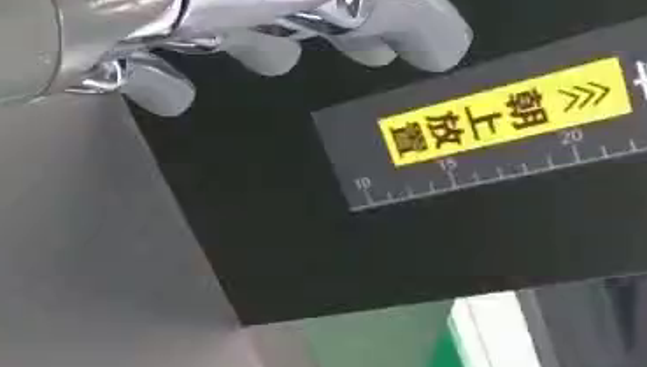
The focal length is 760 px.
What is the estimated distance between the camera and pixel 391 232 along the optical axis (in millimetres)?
317

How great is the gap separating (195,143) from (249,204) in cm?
3.7

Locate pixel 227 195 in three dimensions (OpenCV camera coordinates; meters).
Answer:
(-0.044, 0.006, 0.342)

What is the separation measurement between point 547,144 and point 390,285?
0.093m

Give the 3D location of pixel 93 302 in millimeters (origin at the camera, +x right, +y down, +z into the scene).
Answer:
(-94, 49, 301)

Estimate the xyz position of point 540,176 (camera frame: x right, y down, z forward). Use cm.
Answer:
(7.8, -0.2, 28.2)

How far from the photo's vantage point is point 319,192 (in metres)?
0.321

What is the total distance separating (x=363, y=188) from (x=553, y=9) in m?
0.100

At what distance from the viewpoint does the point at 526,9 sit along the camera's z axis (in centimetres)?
25.9

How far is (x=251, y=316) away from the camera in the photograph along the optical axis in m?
0.372

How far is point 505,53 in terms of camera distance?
26.7 centimetres

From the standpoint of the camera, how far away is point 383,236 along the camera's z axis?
32.0 centimetres

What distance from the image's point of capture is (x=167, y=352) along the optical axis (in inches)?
13.06

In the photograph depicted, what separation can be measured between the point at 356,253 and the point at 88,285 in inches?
4.48

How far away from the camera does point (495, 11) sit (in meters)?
0.262

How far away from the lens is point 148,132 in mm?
343
